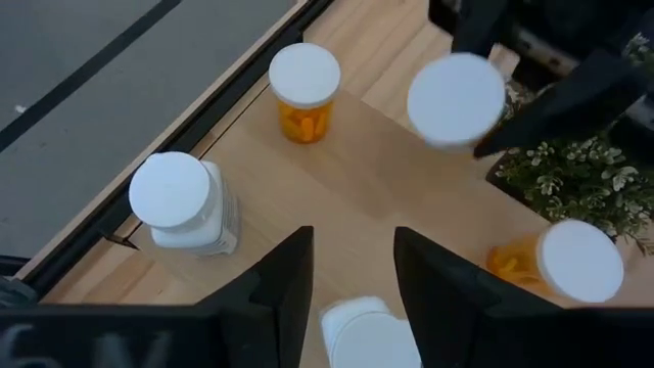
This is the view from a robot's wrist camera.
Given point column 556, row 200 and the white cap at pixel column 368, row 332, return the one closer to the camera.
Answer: The white cap at pixel column 368, row 332 is in front.
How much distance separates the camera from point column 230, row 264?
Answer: The camera is 9.1 in from point column 230, row 264.
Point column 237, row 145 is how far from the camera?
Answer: It's roughly 10.2 in from the lens.
